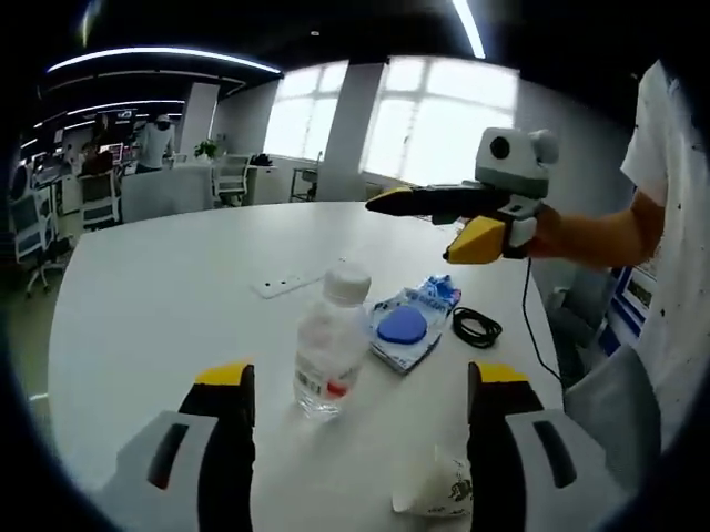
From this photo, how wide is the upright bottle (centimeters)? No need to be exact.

6cm

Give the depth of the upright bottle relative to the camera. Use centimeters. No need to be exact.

16cm

